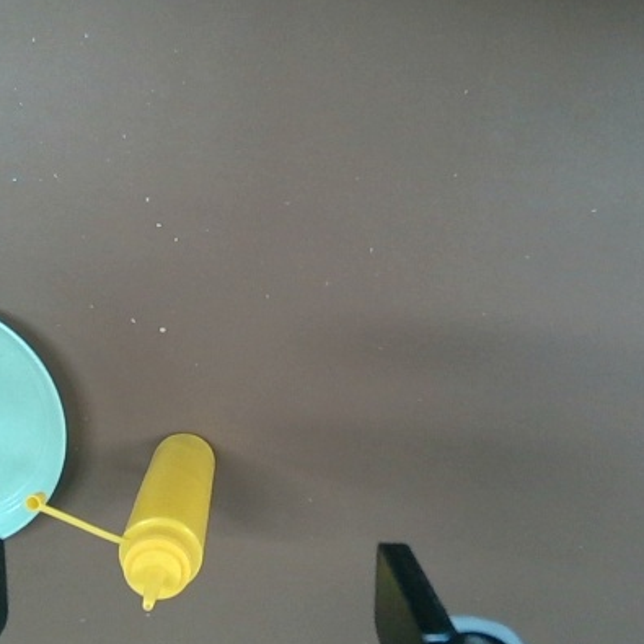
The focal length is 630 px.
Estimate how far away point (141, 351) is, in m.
0.48
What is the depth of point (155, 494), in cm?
38.9
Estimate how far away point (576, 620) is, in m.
0.51
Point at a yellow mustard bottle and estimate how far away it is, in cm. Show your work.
Location: (163, 537)
Endpoints: (130, 517), (205, 527)
Size in pixels = sqrt((205 - 130)**2 + (527 - 517)**2) = 76 px
True size ~ 4.6 cm
Distance = focal length * true size / size in pixels = 630 * 4.6 / 76 = 38.1 cm
